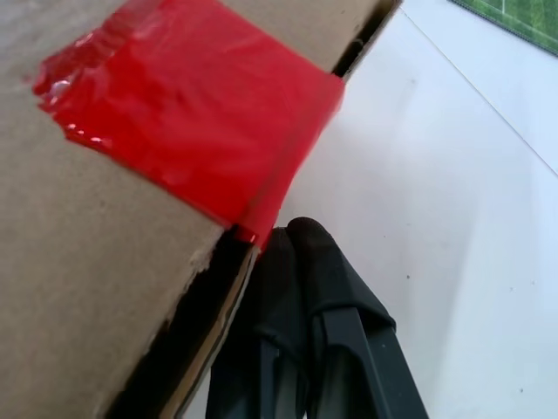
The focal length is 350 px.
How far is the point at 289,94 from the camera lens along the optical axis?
0.237 feet

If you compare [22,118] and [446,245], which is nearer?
[22,118]

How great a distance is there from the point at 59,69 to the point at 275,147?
0.140 feet

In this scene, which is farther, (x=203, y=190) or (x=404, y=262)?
(x=404, y=262)

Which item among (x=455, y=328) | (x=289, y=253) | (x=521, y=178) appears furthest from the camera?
(x=521, y=178)

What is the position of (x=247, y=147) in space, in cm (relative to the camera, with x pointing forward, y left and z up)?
(6.5, 0.5, 1.1)

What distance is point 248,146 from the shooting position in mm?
65

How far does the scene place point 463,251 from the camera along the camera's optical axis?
0.506 feet

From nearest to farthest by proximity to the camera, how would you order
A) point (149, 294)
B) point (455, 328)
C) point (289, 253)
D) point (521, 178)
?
point (149, 294)
point (289, 253)
point (455, 328)
point (521, 178)

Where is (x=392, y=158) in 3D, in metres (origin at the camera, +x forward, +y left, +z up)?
(0.170, -0.060, 0.025)

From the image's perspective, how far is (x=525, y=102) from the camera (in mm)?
229

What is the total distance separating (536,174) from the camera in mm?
196

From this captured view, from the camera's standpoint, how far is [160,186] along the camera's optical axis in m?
0.059

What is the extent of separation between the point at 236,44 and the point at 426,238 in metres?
0.119

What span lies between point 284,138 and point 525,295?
0.149 meters

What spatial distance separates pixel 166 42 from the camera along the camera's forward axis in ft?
0.233

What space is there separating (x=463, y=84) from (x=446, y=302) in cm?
15.2

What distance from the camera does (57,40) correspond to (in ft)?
0.216

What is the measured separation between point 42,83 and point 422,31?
247mm

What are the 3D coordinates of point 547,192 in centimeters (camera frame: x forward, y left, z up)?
(19.0, -15.5, 0.9)

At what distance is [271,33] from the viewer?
7.9 centimetres

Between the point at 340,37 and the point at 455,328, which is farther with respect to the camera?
the point at 455,328
